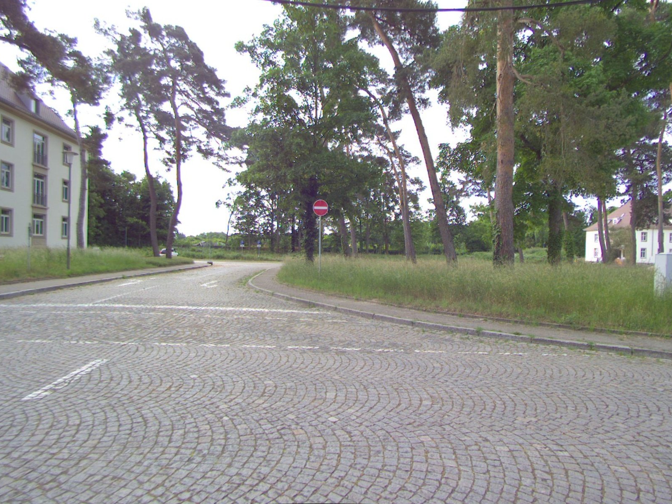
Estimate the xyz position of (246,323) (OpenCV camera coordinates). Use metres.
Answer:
(-1.85, 1.41, 8.44)

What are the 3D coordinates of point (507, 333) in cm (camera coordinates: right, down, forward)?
(343, 157, 837)

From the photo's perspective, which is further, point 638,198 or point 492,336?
point 638,198

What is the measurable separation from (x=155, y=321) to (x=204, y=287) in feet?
24.1

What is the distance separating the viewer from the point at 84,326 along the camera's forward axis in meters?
7.50

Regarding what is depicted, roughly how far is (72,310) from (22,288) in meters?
5.42

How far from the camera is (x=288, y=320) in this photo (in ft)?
29.9

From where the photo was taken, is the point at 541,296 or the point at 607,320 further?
the point at 541,296

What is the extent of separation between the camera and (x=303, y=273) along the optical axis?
1676 cm

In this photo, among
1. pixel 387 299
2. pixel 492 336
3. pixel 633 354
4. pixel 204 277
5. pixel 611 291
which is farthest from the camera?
pixel 204 277

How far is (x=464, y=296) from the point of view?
35.9 ft

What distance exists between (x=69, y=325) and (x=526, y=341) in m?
8.59

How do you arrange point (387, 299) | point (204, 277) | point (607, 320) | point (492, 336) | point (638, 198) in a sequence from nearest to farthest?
point (492, 336)
point (607, 320)
point (387, 299)
point (204, 277)
point (638, 198)

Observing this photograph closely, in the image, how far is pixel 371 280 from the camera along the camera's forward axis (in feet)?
43.7

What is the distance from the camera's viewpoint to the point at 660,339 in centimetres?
785

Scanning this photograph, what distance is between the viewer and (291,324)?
865 cm

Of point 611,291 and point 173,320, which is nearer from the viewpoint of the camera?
point 173,320

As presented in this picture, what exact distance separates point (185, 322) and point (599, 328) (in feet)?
28.0

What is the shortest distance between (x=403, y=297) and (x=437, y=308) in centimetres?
118

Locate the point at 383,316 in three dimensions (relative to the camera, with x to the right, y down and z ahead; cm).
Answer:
(114, 150, 1010)

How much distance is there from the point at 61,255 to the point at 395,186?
125 feet

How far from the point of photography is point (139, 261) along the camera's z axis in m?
27.2

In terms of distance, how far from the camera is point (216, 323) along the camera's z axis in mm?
8334
